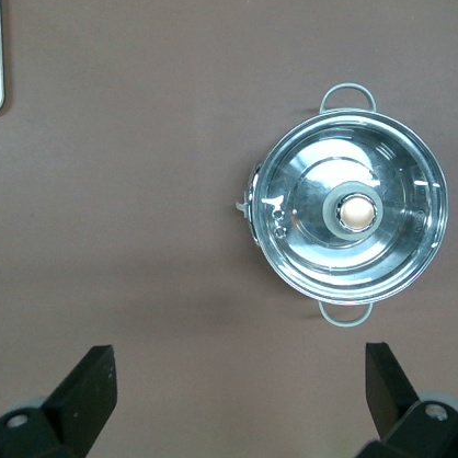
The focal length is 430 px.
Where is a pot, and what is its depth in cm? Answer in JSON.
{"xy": [345, 205], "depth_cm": 47.5}
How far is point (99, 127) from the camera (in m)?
0.654
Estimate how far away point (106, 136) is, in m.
0.654
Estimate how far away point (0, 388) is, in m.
0.677
